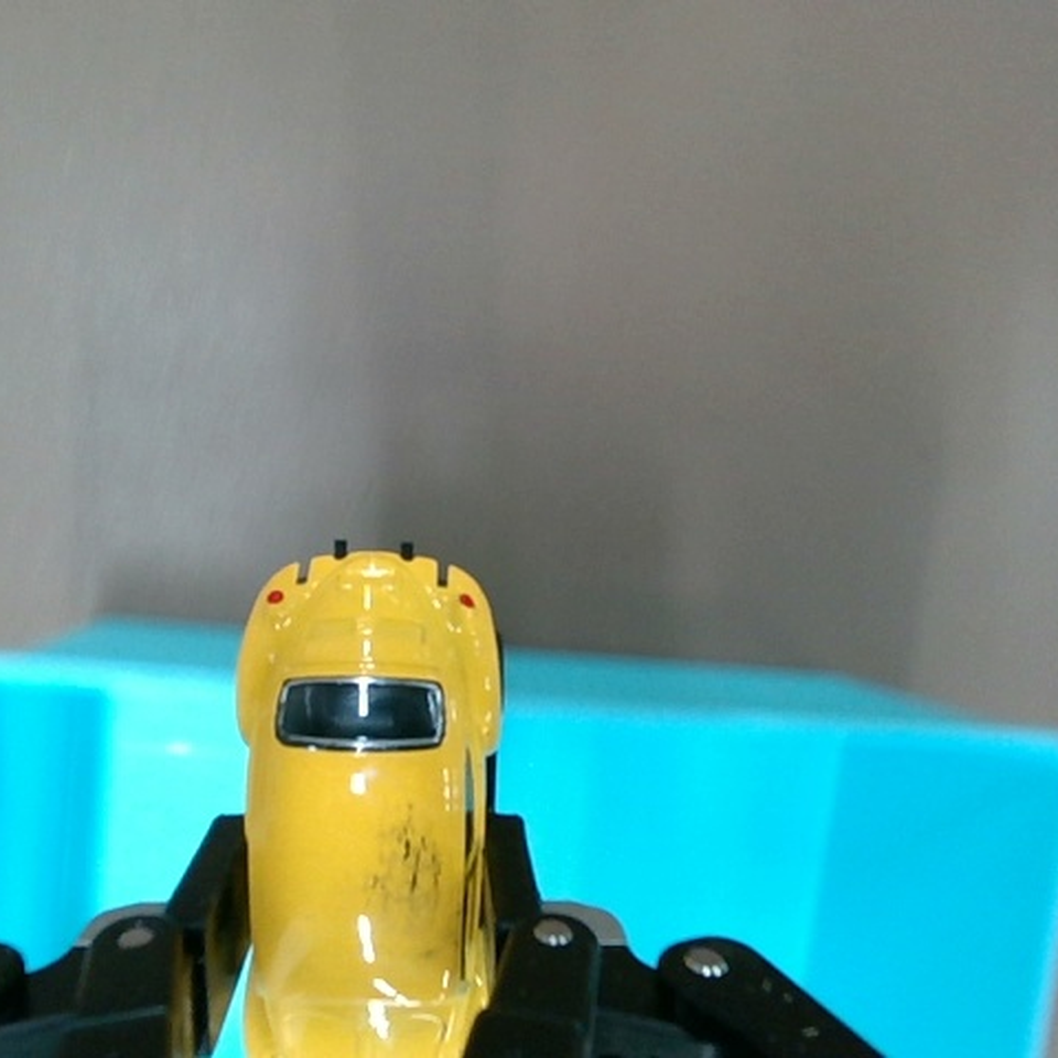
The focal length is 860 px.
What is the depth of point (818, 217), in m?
0.319
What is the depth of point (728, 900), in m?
0.341
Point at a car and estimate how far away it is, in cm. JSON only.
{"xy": [371, 651], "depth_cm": 13.9}
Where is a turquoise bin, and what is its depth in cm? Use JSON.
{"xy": [865, 832], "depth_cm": 32.8}
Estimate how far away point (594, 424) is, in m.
0.317
